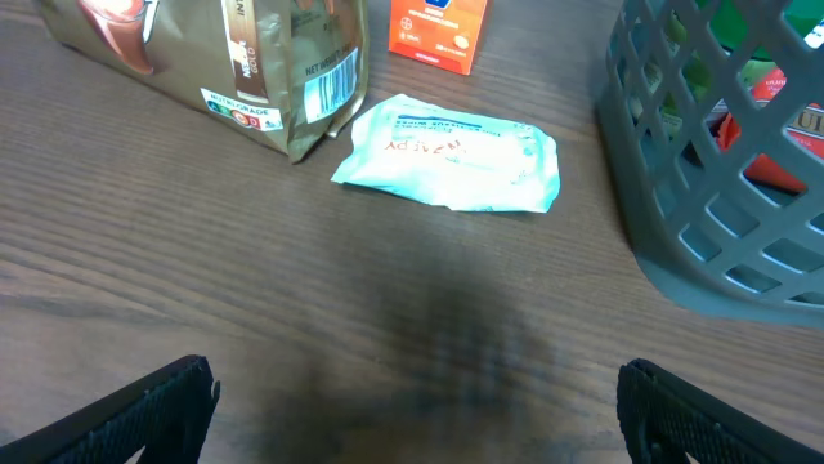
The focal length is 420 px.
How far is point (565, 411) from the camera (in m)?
0.191
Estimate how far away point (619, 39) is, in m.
0.273
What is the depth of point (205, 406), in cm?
9.4
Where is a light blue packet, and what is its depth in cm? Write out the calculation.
Position in the image: (465, 161)
Edge pixels: (353, 135), (559, 183)
Size in pixels = sqrt((559 - 353)^2 + (183 - 135)^2) = 212 px
True size: about 12.6 cm
Depth = focal length * true size / size in pixels = 420 * 12.6 / 212 = 25.0 cm
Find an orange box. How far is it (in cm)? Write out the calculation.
Position in the image: (435, 25)
Edge pixels: (391, 31), (478, 37)
Size in pixels = sqrt((478 - 391)^2 + (37 - 31)^2) = 87 px
True size: about 6.6 cm
Depth = focal length * true size / size in pixels = 420 * 6.6 / 87 = 31.9 cm
